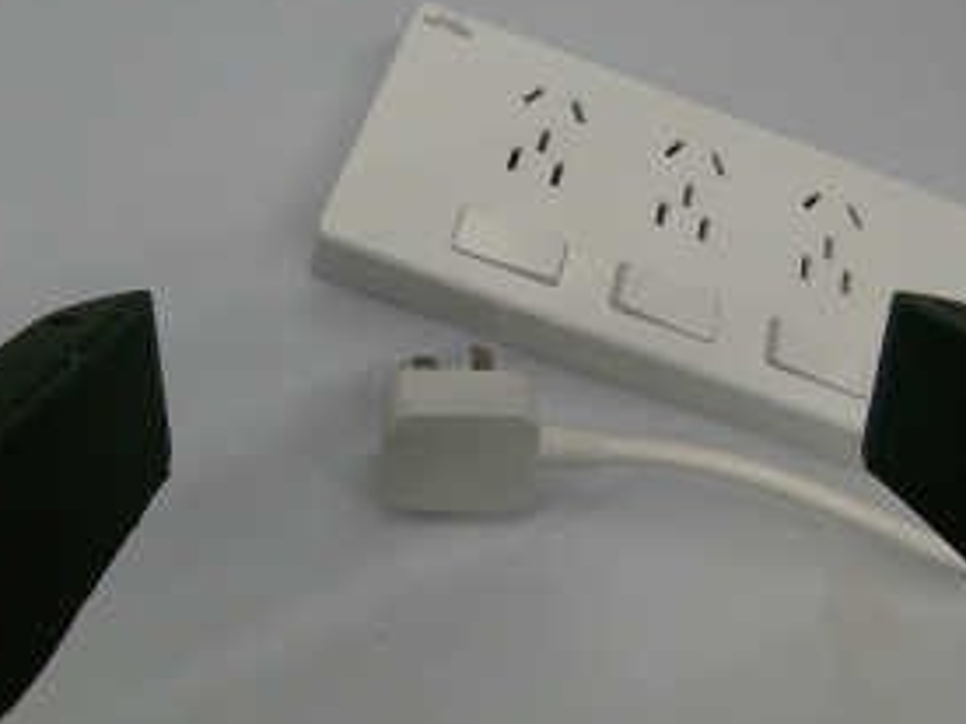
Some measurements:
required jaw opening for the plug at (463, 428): 35 mm
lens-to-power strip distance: 208 mm
